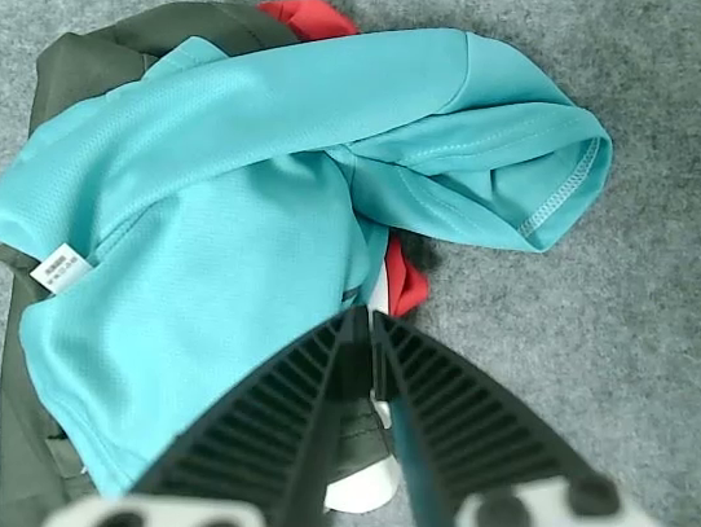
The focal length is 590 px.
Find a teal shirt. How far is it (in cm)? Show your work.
Location: (228, 170)
Edge pixels: (24, 339), (523, 56)
Size in pixels = sqrt((523 - 24)^2 + (339 - 56)^2) = 574 px
True size: about 20.2 cm
Distance = focal length * true size / size in pixels = 590 * 20.2 / 574 = 20.8 cm
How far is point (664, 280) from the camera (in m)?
0.260
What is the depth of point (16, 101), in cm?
29.4
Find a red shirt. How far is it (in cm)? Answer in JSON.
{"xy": [305, 17], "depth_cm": 24.5}
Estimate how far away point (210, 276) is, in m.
0.189
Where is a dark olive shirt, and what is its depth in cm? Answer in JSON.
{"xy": [71, 66], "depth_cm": 21.7}
